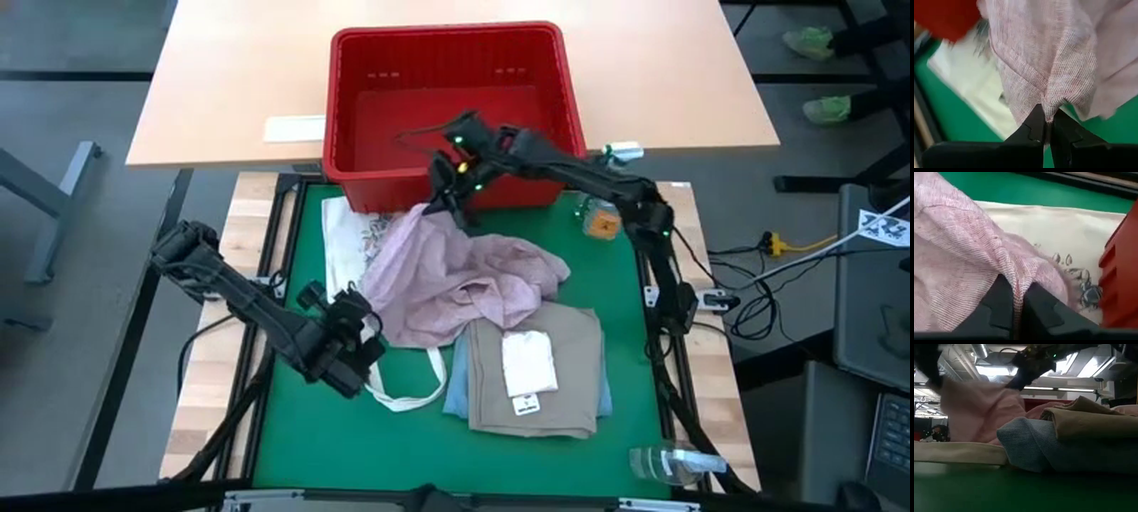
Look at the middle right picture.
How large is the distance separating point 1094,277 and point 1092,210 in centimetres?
13.9

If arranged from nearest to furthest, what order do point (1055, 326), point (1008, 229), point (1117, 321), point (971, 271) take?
point (1055, 326)
point (971, 271)
point (1117, 321)
point (1008, 229)

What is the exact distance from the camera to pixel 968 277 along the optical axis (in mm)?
113

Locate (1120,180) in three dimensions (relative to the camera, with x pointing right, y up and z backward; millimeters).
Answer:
(188, 153, -491)

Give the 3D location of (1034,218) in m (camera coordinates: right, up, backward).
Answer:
(0.013, 0.068, -0.416)

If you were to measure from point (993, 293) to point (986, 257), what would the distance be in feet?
0.090

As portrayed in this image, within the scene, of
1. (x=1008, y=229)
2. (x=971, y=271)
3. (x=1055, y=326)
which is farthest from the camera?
(x=1008, y=229)

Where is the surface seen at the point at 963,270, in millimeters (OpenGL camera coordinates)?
(-33, -8, -115)

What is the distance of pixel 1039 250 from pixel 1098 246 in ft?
0.332

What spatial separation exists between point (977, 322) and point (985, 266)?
0.158 ft

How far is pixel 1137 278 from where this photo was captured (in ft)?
0.791

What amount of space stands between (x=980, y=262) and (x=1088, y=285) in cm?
28.5

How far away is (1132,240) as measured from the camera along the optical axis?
0.278m

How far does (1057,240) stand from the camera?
40.2 cm

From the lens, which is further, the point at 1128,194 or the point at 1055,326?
the point at 1128,194

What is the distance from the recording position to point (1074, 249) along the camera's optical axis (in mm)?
397

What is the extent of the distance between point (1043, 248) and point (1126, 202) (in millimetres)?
199

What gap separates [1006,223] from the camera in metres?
0.404

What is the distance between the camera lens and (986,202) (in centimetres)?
42.0

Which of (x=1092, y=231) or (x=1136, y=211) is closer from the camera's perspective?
(x=1136, y=211)

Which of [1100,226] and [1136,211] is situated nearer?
[1136,211]

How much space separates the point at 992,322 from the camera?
61 millimetres

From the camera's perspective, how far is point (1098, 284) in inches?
14.37
